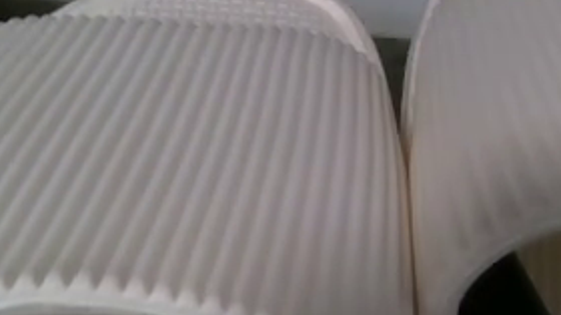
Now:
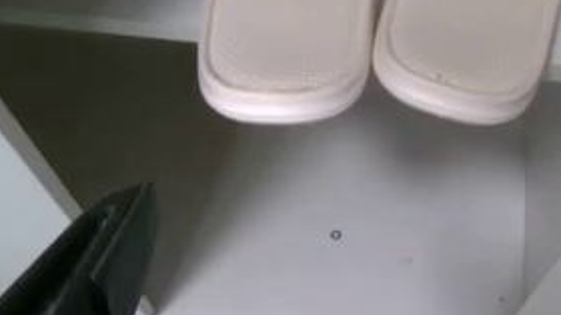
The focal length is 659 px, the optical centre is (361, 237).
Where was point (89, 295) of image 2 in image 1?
on the gripper
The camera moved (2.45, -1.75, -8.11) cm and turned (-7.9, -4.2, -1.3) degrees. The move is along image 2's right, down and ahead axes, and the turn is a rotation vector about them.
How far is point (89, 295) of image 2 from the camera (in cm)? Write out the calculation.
In image 1: it moves with the camera, so can't triangulate
Estimated depth: about 9.9 cm
